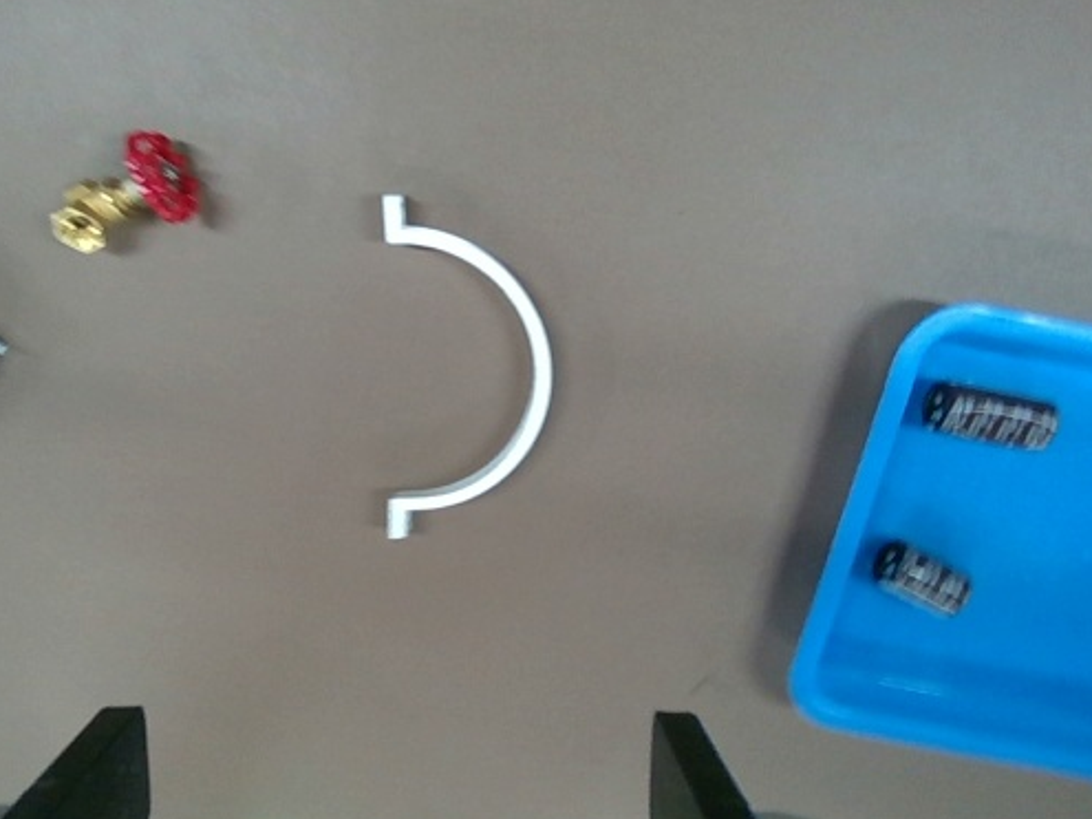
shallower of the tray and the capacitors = The capacitors.
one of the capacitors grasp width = 3 centimeters.
